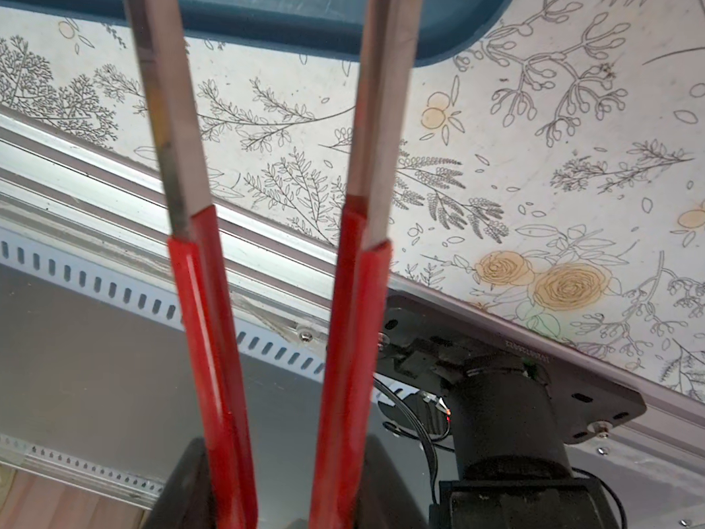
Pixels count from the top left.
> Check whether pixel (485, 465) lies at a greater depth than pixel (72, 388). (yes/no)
no
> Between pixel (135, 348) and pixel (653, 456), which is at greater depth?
pixel (653, 456)
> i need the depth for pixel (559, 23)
0.184 metres
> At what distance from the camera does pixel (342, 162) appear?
0.229 metres
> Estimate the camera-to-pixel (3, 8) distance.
0.170 metres
